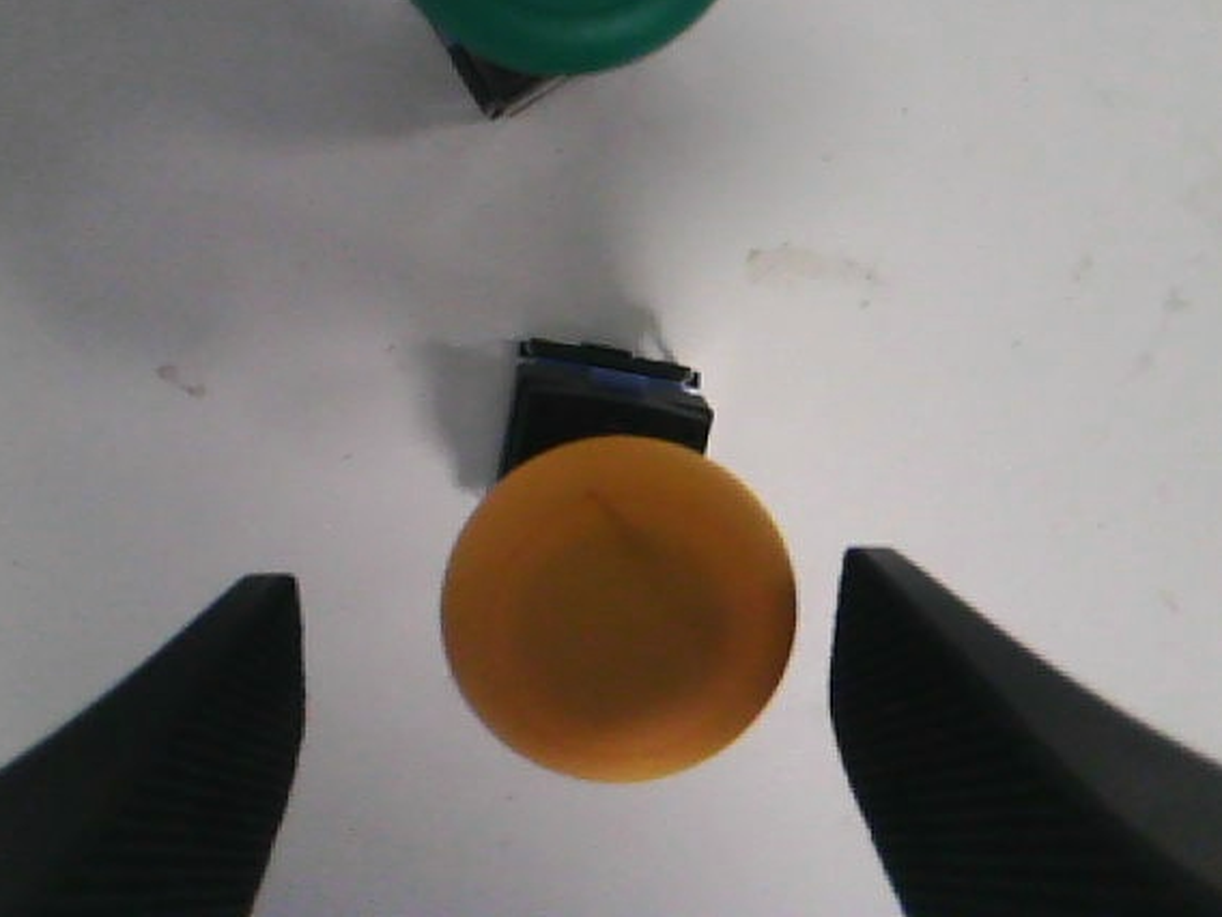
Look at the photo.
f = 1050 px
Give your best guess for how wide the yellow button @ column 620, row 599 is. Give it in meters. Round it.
The yellow button @ column 620, row 599 is roughly 0.04m across.
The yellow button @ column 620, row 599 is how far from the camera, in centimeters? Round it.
The distance between the lens and the yellow button @ column 620, row 599 is 11cm.
